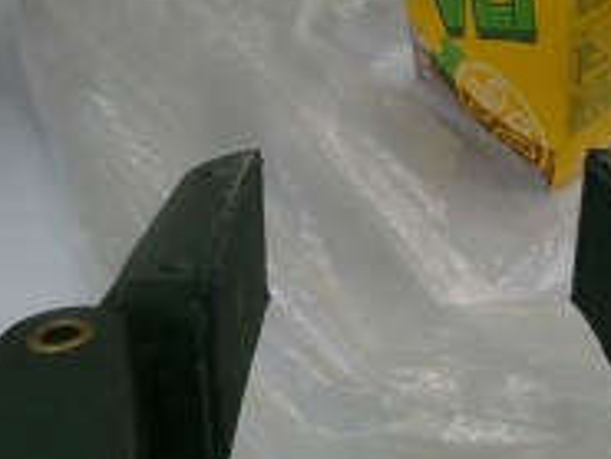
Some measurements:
Checking: how far is the point at (8, 381) from the point at (160, 252), in millimeters? Answer: 19 millimeters
Camera distance of the point at (563, 255), in millimeters? Answer: 180 millimeters
Of the two, the point at (34, 199) and the point at (8, 381), which is closest to the camera? Answer: the point at (8, 381)
Next, the distance between the point at (71, 226) and the point at (51, 222). In millimeters, please. Answer: 7 millimeters
Compute the depth of the point at (71, 226) in camera coordinates. In millimeters, please. Answer: 229 millimeters
Compare the depth of the point at (160, 252) and the point at (127, 186); which is closer to the camera? Answer: the point at (160, 252)
I want to know how far the point at (51, 222) is from the camera. In millimeters, please. Answer: 231 millimeters
